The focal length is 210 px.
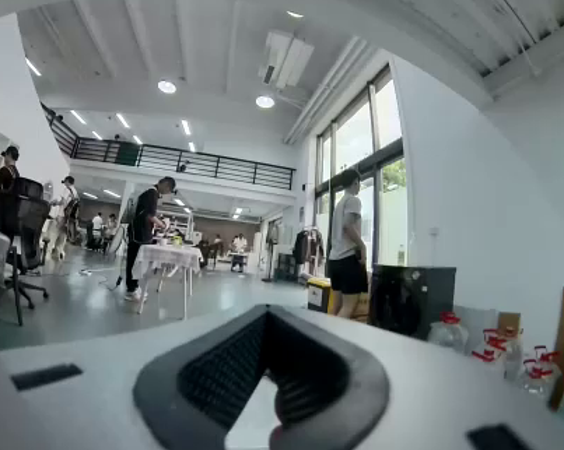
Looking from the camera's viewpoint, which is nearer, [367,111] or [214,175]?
[367,111]

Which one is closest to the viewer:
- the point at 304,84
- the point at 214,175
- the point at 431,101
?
the point at 431,101

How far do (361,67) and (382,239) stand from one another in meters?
3.325

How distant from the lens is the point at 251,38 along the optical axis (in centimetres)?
382.4

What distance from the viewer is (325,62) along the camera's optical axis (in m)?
4.180

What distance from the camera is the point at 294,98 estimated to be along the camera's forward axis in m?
5.315

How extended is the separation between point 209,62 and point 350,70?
390.4 centimetres

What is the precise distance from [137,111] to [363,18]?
23.011ft

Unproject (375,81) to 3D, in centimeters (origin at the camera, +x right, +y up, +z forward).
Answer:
(197.1, 289.0, 357.9)

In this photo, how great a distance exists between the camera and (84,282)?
2.240 meters

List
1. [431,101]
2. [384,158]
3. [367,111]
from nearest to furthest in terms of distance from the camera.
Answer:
1. [431,101]
2. [384,158]
3. [367,111]

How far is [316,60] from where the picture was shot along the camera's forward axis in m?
4.179

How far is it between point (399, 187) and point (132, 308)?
3961 mm

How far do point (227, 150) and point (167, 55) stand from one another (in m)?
3.451

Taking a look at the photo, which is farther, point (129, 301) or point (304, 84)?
point (304, 84)

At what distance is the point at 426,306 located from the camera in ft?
4.451

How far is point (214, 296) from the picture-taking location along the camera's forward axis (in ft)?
10.429

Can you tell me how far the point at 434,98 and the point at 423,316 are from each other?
244.9cm

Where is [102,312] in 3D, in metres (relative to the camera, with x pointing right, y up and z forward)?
(-1.774, -0.929, 1.661)

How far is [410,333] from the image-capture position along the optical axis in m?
1.430

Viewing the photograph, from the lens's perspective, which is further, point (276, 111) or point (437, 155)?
point (276, 111)

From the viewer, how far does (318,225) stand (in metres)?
5.474

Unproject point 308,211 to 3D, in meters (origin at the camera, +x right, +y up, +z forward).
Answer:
(0.718, 0.354, 5.685)
